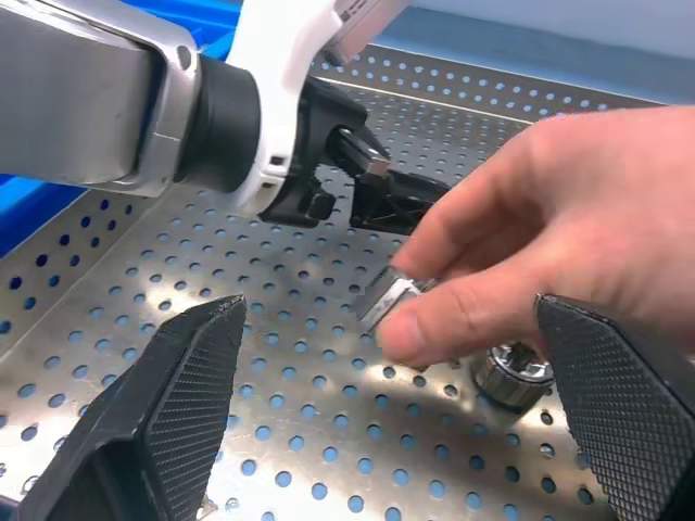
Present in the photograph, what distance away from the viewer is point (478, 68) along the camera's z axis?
387 mm

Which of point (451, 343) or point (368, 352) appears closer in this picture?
point (451, 343)

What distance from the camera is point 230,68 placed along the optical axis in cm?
15.0

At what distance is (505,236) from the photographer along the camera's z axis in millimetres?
156

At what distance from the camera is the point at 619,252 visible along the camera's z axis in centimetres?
10.4

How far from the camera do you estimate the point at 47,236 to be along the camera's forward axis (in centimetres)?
20.9

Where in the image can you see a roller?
[387,303]

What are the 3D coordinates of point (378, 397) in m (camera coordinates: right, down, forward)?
(0.018, 0.066, 0.204)

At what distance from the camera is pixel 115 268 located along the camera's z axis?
24.6 cm

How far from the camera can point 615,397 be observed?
74mm

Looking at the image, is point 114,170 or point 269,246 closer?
point 114,170

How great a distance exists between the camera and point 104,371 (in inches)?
7.92

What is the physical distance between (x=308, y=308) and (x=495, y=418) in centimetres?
10.8

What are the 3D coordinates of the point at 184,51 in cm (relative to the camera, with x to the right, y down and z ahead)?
(-4.7, -6.3, 12.9)

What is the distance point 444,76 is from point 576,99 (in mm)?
121

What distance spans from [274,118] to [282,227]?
0.135 meters

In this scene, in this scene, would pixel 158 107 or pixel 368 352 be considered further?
pixel 368 352

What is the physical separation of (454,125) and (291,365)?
0.285m
